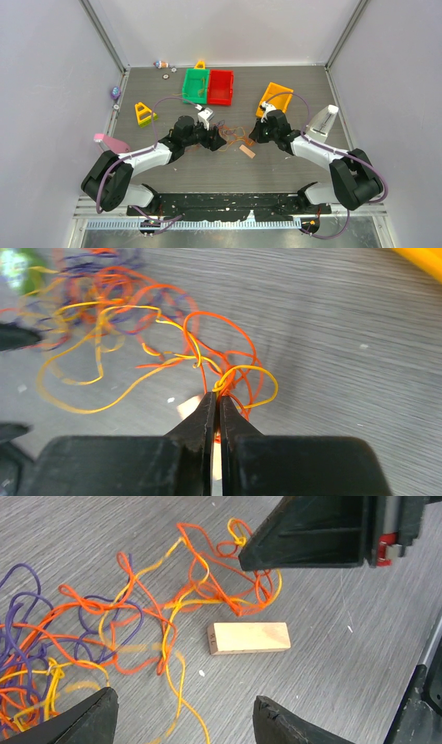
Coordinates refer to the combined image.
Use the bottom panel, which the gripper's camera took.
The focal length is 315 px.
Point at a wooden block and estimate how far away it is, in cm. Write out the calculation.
Pixel: (248, 638)
Endpoints: (248, 622), (249, 652)
Apparent size = √((249 − 248)² + (652 − 622)²) = 30 px
Physical size ≈ 2.6 cm
Distance = focal length × physical size / apparent size = 315 × 2.6 / 30 = 27.3 cm
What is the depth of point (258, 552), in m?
0.220
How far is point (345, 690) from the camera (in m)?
0.314
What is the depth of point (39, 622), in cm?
22.2
